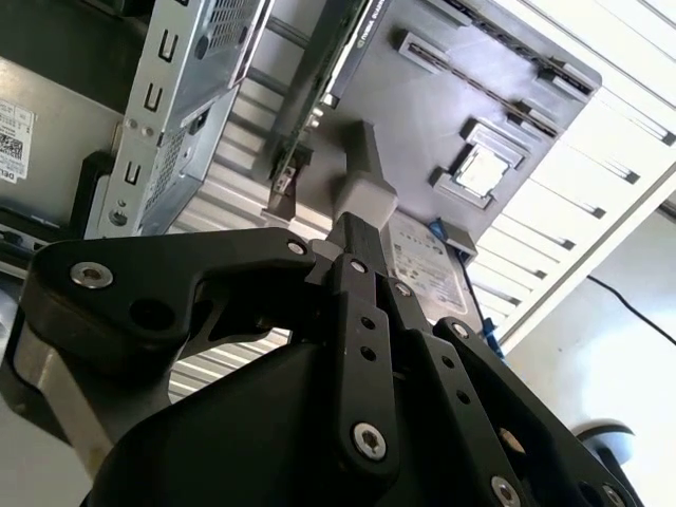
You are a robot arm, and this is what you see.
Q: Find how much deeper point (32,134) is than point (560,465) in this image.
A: 118 mm
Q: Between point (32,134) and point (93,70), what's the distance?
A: 46 mm
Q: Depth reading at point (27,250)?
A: 219 mm
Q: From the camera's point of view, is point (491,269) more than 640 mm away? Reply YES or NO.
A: NO
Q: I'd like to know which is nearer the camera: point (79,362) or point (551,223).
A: Point (79,362)
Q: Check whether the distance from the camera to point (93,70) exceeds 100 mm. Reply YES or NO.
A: YES
